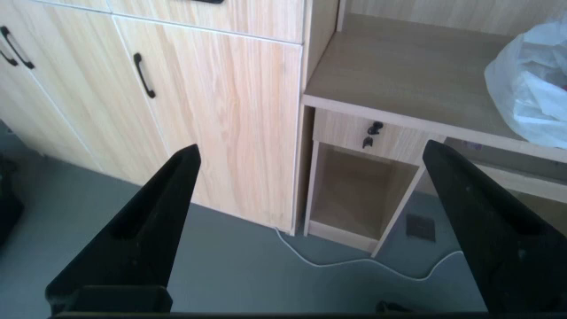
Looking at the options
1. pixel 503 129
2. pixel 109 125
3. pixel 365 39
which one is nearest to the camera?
pixel 503 129

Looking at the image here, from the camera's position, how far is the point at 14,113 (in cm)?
101.6

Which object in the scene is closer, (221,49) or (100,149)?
(221,49)

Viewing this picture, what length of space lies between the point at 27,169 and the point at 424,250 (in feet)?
5.23

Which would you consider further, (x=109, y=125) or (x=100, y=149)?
(x=100, y=149)

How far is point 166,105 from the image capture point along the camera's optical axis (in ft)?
2.42

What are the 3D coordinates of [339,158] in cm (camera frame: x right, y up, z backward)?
(23.1, 2.5, -116.3)

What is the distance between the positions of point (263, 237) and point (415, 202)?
61.1 centimetres

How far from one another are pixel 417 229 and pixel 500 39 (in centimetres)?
65.9

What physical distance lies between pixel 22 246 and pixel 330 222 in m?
1.06

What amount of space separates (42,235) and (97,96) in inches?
23.71

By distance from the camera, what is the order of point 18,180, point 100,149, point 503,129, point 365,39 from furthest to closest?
point 18,180 > point 100,149 > point 365,39 > point 503,129

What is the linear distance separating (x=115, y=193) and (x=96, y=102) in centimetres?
44.0

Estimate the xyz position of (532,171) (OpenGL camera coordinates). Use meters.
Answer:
(0.516, -0.014, -0.595)

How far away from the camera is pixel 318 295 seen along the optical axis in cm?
93.8

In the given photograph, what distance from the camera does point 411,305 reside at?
0.93 m

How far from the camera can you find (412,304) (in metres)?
0.93

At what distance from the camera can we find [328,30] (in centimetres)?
68.7

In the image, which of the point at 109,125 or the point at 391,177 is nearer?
the point at 109,125

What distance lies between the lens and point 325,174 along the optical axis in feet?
3.66

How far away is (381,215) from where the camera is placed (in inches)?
39.67

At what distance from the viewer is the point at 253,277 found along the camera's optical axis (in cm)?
96.6

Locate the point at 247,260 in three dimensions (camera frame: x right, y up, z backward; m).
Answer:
(-0.118, -0.330, -1.005)
